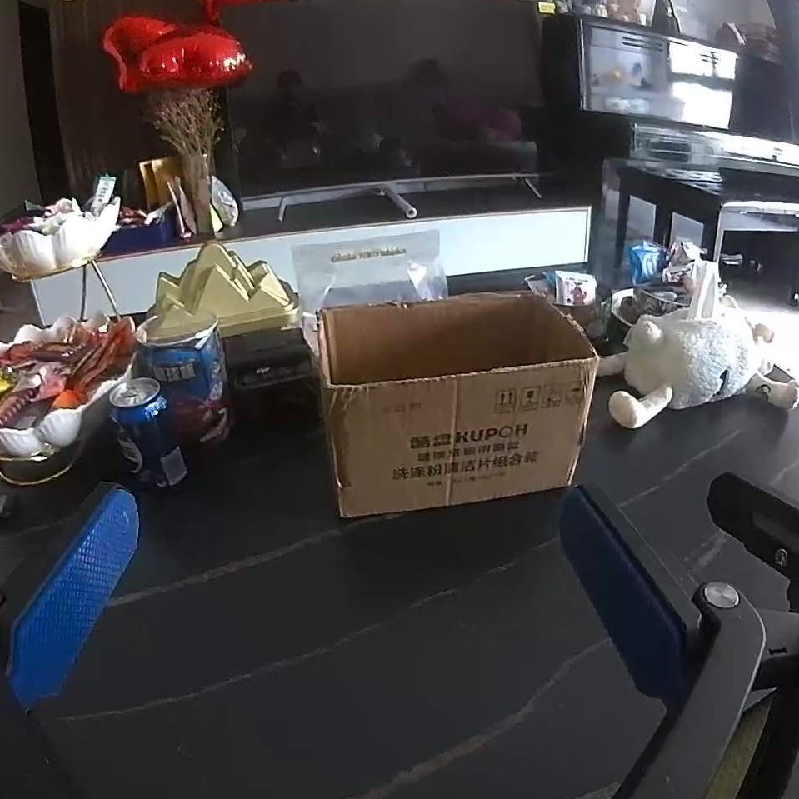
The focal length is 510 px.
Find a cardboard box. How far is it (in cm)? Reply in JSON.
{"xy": [453, 401], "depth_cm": 40.9}
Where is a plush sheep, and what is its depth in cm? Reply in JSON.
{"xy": [703, 352], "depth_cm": 52.1}
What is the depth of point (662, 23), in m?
1.514
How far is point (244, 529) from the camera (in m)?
0.462
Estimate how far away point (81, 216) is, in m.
0.537
